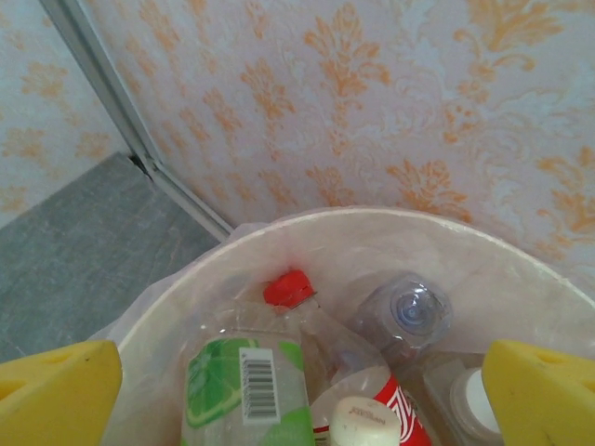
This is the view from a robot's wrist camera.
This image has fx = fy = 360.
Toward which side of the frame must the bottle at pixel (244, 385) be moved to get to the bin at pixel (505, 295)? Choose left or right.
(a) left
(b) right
b
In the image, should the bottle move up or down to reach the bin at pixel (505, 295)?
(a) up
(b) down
a
